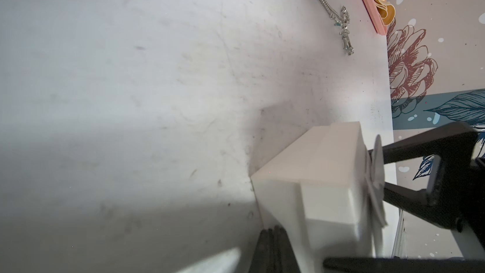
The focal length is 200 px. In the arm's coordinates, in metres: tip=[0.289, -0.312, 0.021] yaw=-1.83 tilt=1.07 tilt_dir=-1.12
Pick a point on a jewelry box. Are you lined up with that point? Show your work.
Jewelry box: pixel (323, 179)
Where the gripper would land if it went straight down: (272, 237)
Offset right in the picture ≈ -0.006 m, after correcting for the viewing angle (in raw pixels, the point is right of the landing spot)
Offset up in the picture ≈ 0.028 m
Picture right, in the arm's axes = (cos(yaw), sin(yaw)) = (cos(-1.83), sin(-1.83)) = (-0.256, -0.967)
Picture up, in the arm's axes = (-sin(yaw), cos(yaw)) = (0.967, -0.256)
Move = offset right * picture right + offset up * picture up = -0.006 * (-0.256, -0.967) + 0.028 * (0.967, -0.256) = (0.029, -0.001) m
Goal = tip + move = (0.289, -0.312) + (0.029, -0.001) = (0.318, -0.313) m
Distance to move = sqrt(0.029^2 + (-0.001)^2) = 0.029 m
Lined up (within 0.02 m)? 0.029 >= 0.02, so no
